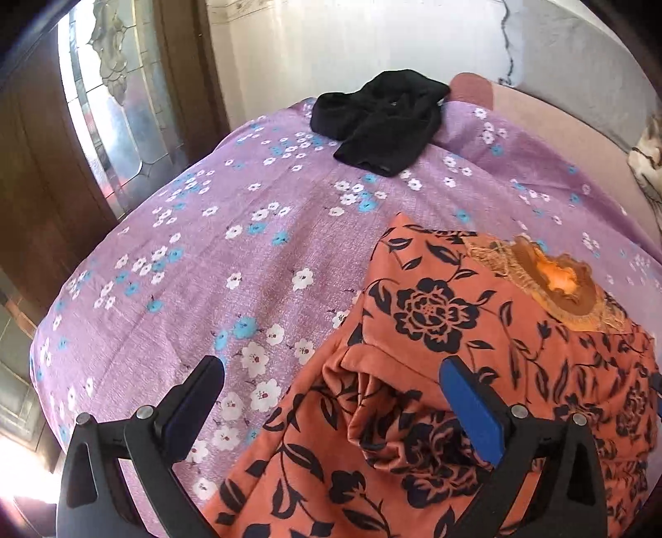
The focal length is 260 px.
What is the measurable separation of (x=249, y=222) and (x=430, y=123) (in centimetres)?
40.3

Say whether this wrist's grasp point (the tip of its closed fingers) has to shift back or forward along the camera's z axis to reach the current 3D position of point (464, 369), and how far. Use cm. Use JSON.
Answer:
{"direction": "back", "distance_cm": 4.1}

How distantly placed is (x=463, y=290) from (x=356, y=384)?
0.127m

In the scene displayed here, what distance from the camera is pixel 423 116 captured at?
415mm

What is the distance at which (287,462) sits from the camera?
0.124 metres

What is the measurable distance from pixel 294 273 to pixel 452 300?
0.149 meters

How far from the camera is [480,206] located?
0.318 metres

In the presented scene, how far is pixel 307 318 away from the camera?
0.701 feet

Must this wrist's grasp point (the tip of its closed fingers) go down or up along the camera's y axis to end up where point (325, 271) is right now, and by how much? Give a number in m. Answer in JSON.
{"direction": "up", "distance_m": 0.047}

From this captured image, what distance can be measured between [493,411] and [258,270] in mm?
232

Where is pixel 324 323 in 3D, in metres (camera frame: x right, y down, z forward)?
(-0.004, 0.033, 0.211)

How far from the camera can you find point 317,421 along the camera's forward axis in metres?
0.146

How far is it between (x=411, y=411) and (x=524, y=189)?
45.3cm

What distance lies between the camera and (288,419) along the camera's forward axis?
143mm

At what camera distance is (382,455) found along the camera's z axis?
4.71 inches

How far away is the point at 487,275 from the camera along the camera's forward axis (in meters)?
0.211

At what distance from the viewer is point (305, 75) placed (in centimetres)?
67.9

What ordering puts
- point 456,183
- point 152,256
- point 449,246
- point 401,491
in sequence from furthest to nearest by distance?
point 456,183, point 152,256, point 449,246, point 401,491

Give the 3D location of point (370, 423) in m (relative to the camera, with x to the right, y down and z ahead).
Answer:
(0.024, 0.084, 0.136)

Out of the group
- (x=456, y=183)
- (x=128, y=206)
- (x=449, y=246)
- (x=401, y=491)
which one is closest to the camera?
(x=401, y=491)

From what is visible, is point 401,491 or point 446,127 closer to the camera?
point 401,491

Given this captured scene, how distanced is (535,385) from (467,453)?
0.087 m

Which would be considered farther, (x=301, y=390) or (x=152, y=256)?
(x=152, y=256)

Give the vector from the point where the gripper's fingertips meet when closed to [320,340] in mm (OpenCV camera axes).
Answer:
(-7, 10, 71)

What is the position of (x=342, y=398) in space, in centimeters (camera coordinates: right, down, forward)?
(0.8, 7.2, 14.8)

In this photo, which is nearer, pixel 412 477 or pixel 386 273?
pixel 412 477

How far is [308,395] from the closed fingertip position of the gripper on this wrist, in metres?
0.047
